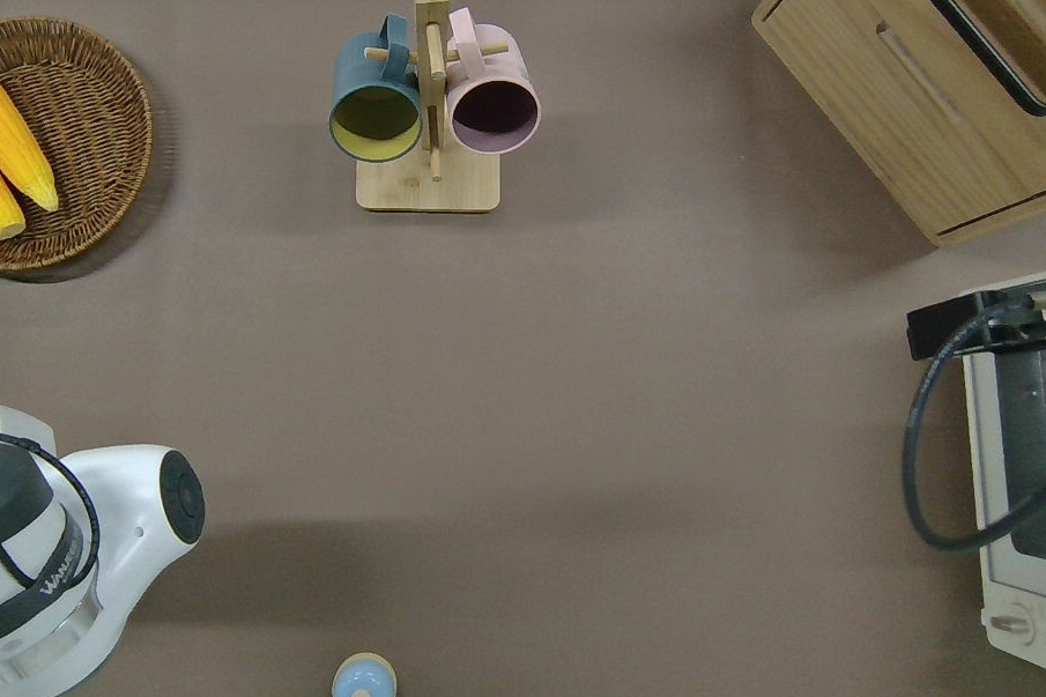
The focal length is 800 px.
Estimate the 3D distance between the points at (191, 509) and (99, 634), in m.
0.097
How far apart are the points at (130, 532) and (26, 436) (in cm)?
16.4
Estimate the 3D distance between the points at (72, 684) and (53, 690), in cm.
1.0
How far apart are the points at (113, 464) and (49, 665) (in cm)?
13.1
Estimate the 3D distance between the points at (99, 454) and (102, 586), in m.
0.101
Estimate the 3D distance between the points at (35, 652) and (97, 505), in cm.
9.8
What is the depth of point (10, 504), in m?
0.456
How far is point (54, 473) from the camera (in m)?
0.572
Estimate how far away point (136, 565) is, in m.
0.534
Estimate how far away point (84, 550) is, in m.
0.512
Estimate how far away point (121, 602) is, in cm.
52.7
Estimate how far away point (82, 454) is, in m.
0.585
